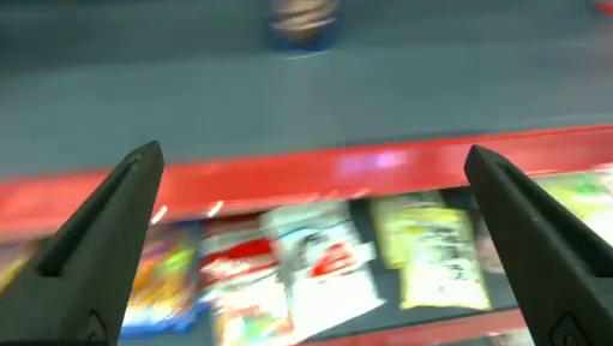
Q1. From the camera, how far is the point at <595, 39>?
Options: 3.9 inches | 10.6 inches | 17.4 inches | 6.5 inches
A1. 17.4 inches

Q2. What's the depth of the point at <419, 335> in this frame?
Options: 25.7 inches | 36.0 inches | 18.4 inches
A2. 25.7 inches

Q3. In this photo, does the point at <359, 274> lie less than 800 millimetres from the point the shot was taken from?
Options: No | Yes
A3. Yes

